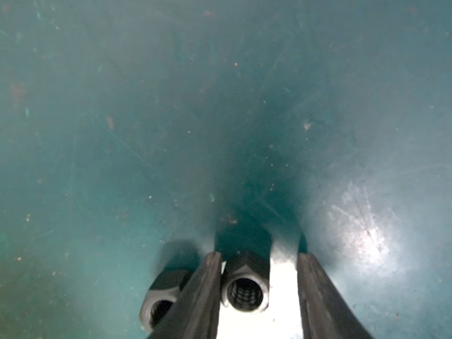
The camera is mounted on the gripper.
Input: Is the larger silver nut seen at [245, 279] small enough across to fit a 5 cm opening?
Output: Yes
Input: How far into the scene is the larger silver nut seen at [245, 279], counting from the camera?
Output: 9.5 cm
